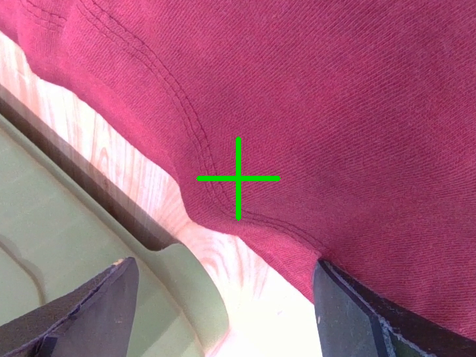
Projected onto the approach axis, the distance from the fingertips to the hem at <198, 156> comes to 0.025 metres.
